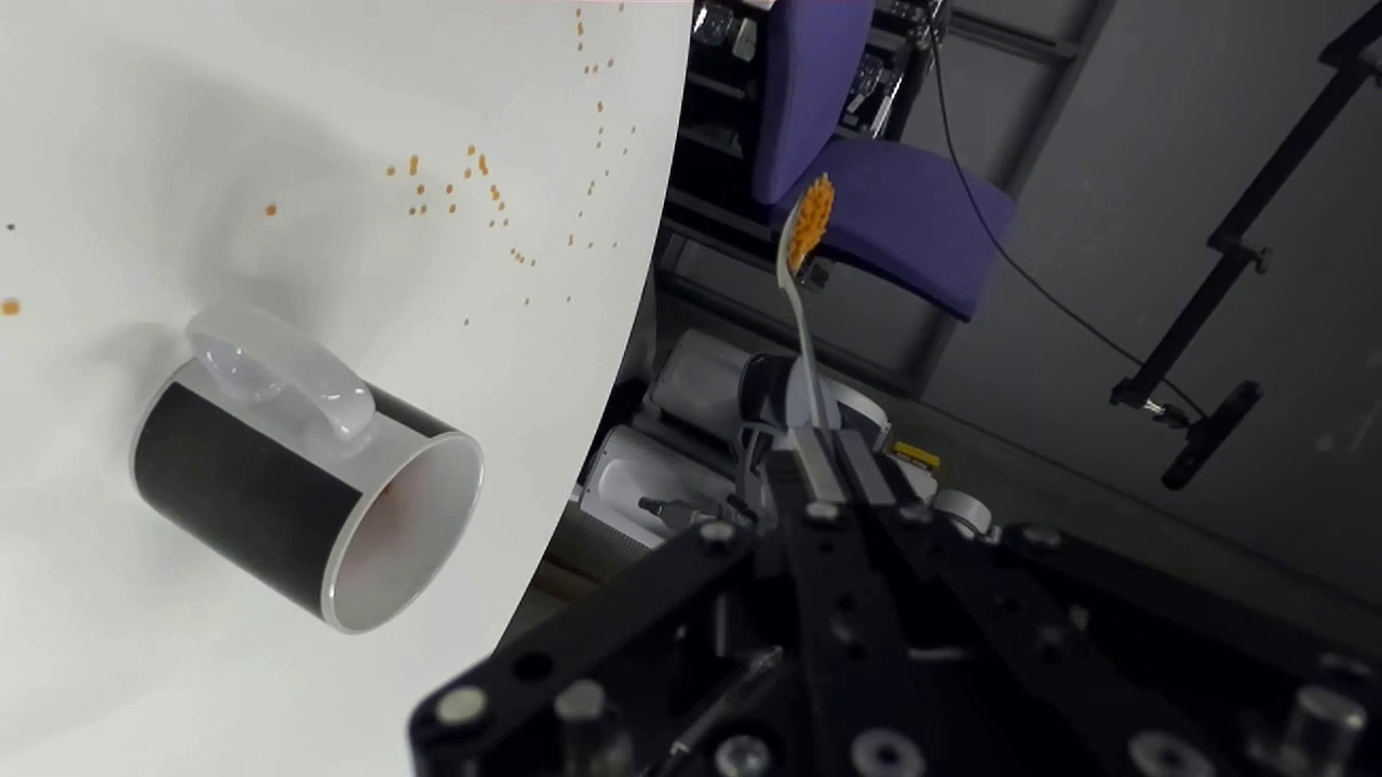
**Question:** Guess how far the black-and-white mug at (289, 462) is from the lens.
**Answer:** 0.262 meters

